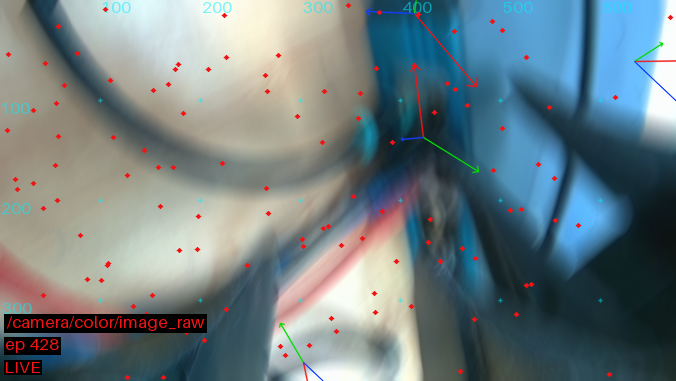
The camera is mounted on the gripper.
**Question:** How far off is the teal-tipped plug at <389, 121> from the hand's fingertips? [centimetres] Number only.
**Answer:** 7

